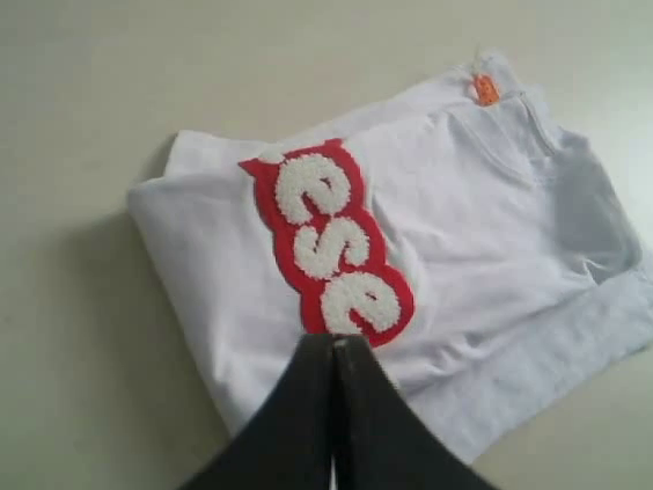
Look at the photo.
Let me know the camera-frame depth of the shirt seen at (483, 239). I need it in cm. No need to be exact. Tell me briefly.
Estimated at 38 cm.

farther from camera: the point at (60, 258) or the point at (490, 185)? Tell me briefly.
The point at (490, 185) sits farther back.

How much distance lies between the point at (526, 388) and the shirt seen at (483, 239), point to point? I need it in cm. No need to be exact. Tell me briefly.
My estimate is 10 cm.

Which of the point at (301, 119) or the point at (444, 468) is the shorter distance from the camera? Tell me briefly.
The point at (444, 468).

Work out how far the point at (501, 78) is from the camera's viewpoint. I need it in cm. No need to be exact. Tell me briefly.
Approximately 47 cm.

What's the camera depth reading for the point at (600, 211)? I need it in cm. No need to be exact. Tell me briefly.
Its depth is about 39 cm.

